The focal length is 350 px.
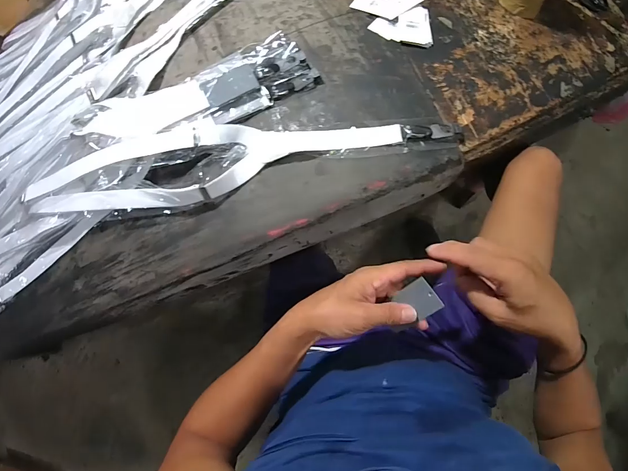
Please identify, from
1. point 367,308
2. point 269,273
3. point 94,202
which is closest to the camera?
point 367,308

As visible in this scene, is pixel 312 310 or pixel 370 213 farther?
pixel 370 213

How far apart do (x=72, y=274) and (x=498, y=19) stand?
808mm

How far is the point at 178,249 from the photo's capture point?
438 mm

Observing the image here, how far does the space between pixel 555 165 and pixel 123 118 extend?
0.643 m

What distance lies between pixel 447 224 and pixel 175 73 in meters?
1.026

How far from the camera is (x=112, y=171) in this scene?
1.394 ft

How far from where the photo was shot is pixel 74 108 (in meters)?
0.462

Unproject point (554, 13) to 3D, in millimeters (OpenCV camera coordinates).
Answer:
(471, -401, 440)

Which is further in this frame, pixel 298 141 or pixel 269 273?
pixel 269 273

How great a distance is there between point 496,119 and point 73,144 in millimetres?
623

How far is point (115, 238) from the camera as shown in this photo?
0.444 m

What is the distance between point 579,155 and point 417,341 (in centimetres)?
108.2

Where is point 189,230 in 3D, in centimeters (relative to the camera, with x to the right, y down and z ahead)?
(-16.4, -0.5, 44.1)

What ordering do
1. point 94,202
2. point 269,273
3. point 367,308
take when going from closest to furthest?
point 367,308 < point 94,202 < point 269,273

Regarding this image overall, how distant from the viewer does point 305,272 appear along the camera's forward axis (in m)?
1.180

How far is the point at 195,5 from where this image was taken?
1.591 ft

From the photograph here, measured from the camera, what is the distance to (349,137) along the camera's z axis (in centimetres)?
43.2

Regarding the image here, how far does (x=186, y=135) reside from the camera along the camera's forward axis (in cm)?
42.2

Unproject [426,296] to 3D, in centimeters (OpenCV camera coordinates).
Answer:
(11.3, 6.2, 33.6)

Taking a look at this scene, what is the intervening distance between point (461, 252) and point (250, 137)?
0.984ft

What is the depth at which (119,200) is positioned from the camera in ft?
1.394

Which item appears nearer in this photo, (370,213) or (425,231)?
(370,213)
